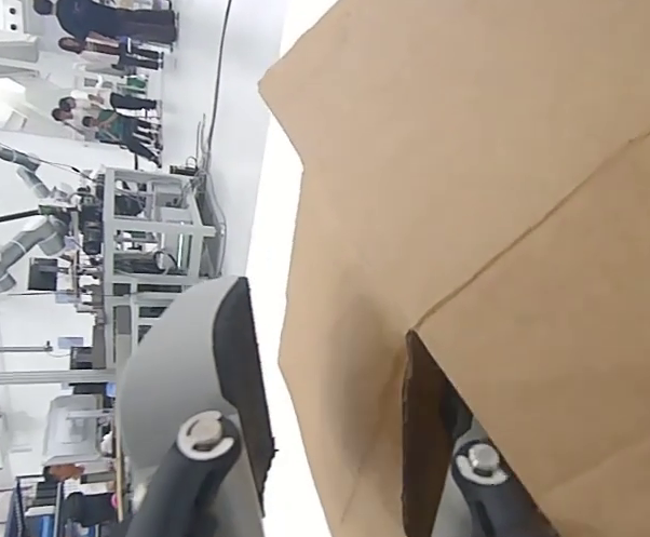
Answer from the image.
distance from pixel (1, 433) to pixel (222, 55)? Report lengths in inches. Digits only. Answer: 195.8
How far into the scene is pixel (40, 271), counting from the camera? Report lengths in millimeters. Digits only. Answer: 5306
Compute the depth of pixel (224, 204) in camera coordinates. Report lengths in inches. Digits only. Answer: 149.8
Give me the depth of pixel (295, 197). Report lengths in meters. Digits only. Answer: 0.357
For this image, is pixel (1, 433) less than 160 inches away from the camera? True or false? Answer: False.
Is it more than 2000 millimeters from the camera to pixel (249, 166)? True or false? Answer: True.
